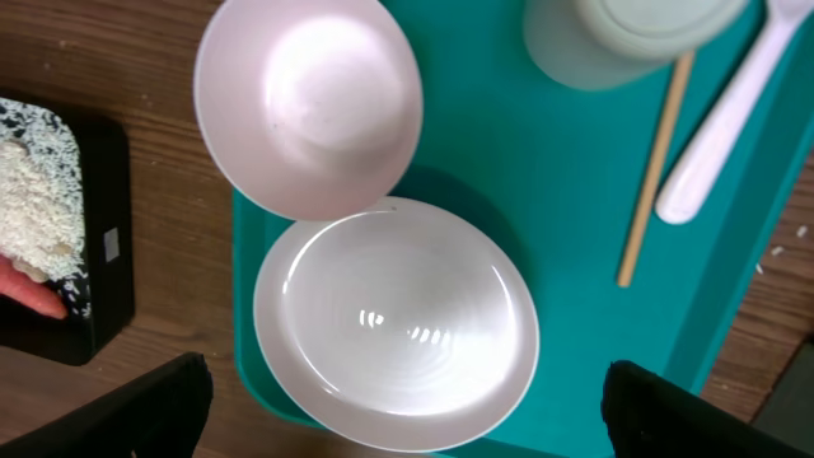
The carrot right of the gripper? (yes/no)
No.
The thin wooden stick right of the gripper? (yes/no)
Yes.
What forward advance puts the fingertips level with the thin wooden stick?
14.8 cm.
